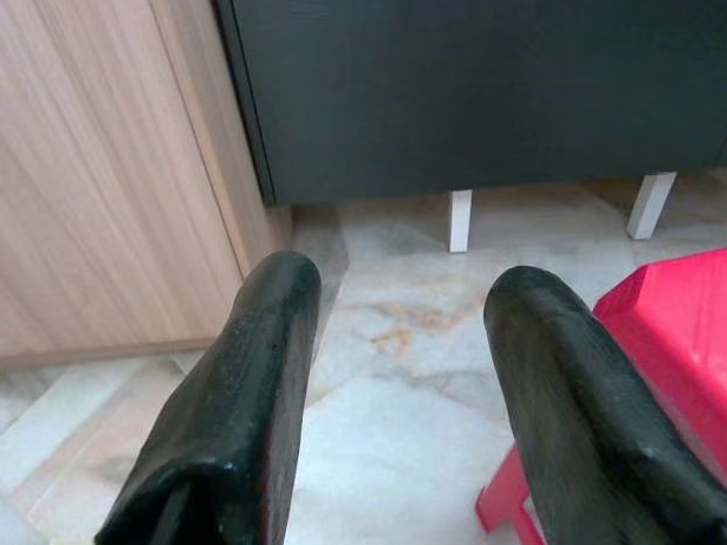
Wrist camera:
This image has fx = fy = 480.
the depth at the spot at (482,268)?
99.3 cm.
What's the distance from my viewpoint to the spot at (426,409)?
76.4 cm.
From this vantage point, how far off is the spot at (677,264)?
34.0 cm.
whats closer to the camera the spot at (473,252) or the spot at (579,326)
The spot at (579,326).
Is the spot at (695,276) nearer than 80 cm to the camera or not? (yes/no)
Yes.
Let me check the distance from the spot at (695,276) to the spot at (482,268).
66.5 cm.
